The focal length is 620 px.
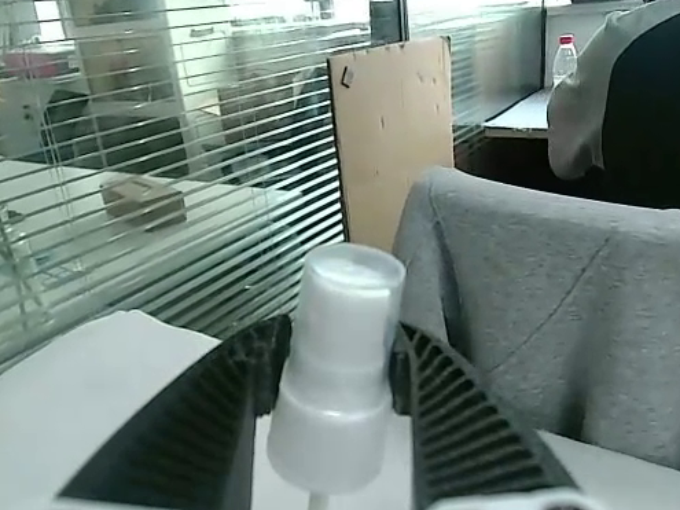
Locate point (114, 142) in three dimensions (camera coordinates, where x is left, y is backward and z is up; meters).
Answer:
(0.292, -0.812, 0.146)

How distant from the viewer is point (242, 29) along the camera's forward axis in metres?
0.916

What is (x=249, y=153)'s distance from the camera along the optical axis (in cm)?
97.0

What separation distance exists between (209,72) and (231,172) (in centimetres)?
15.4

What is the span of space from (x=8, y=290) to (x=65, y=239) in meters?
0.086

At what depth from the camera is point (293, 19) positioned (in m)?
0.986

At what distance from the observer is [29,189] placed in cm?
74.4

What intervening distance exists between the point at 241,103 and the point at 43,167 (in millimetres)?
308

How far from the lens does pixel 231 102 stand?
3.066 feet

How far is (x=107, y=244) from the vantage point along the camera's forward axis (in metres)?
0.842

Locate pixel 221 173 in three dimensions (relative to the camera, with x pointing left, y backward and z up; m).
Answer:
(0.181, -0.953, 0.125)

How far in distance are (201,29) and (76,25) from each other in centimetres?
18.1

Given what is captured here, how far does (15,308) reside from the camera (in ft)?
2.523

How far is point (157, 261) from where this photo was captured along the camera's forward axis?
2.978 ft

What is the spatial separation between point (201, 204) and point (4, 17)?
13.57 inches

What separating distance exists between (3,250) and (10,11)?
26.8 cm

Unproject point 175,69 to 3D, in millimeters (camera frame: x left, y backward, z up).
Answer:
(225, -849, 254)

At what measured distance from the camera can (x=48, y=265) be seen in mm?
786
